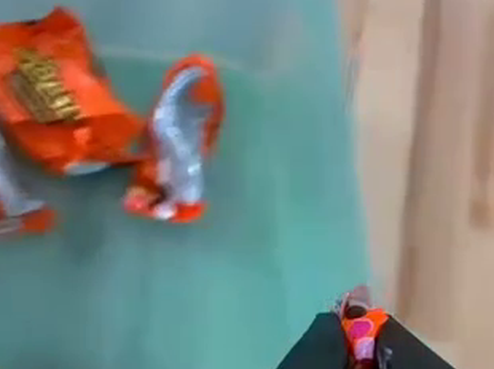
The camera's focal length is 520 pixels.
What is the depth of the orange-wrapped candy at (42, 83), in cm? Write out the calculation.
Real span ≈ 6.4 cm
Edge pixels: (5, 25), (98, 169)
Span in the image = √((98 - 5)² + (169 - 25)²) = 171 px
Depth = focal length × real span / span in the image = 520 × 6.4 / 171 = 19.5 cm
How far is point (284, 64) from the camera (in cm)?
26.8
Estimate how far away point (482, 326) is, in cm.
29.3
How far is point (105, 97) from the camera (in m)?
0.20
